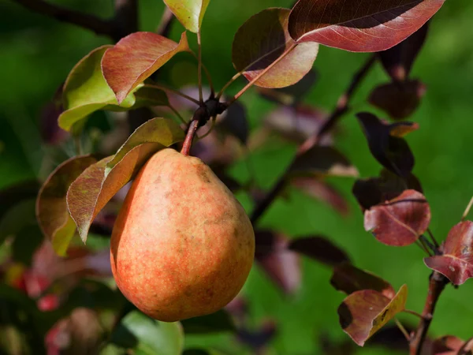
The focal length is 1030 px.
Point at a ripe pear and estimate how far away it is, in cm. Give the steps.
Pixel: (180, 241)
Edges: (175, 151), (184, 318)
Apparent size = sqrt((184 - 175)^2 + (318 - 151)^2) = 167 px
Physical size: about 8.1 cm
Distance = focal length * physical size / apparent size = 1030 * 8.1 / 167 = 50.0 cm
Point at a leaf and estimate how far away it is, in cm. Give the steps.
Pixel: (117, 170)
Edges: (72, 214), (171, 120)
Apparent size = sqrt((171 - 72)^2 + (214 - 120)^2) = 137 px
Physical size: about 6.8 cm
Distance = focal length * physical size / apparent size = 1030 * 6.8 / 137 = 51.1 cm
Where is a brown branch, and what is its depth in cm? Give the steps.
Pixel: (317, 136)
Edges: (252, 222), (375, 57)
Apparent size = sqrt((375 - 252)^2 + (222 - 57)^2) = 206 px
Physical size: about 14.6 cm
Distance = focal length * physical size / apparent size = 1030 * 14.6 / 206 = 73.0 cm
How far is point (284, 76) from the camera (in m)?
0.54
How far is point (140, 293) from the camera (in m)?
0.50
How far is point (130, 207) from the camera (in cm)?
50.9
